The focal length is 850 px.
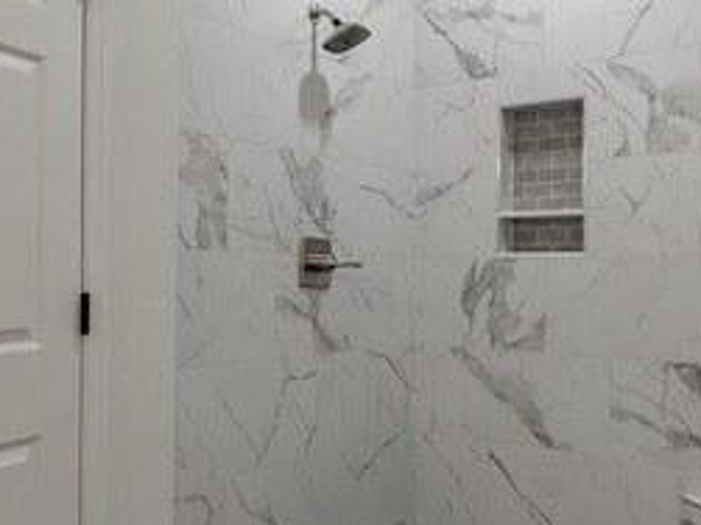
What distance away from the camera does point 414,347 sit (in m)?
3.07

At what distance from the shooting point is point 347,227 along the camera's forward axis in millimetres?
2769

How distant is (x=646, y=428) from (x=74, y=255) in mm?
1764

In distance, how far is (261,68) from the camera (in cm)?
245

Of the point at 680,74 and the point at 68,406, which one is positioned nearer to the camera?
the point at 68,406

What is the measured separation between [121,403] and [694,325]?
5.42ft

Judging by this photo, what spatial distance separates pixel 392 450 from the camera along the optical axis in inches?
117

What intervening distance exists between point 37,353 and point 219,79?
94cm

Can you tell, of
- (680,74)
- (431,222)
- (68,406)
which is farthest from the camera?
(431,222)

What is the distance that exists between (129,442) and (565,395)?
56.6 inches

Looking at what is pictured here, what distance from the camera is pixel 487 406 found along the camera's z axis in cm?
292

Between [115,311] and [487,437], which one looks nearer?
[115,311]

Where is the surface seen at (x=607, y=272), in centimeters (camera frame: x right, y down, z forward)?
(79, 3, 270)

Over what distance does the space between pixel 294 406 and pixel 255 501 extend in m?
0.31

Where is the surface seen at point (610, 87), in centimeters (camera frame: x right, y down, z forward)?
(79, -53, 270)

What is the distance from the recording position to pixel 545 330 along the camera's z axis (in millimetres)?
2809

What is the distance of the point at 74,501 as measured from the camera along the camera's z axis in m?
1.82

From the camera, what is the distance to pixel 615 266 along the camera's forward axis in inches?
106

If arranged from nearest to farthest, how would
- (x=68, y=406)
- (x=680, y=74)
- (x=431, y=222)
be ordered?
(x=68, y=406) < (x=680, y=74) < (x=431, y=222)

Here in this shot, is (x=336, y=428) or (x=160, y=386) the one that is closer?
(x=160, y=386)

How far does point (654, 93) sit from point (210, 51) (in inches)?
52.1

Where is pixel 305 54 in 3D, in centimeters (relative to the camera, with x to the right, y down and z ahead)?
(-14, -63, 262)

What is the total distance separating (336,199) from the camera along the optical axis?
2.72m
